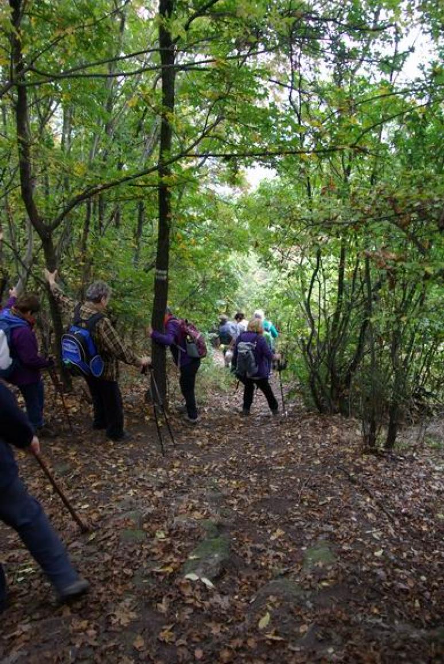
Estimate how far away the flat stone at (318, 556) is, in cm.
395.3
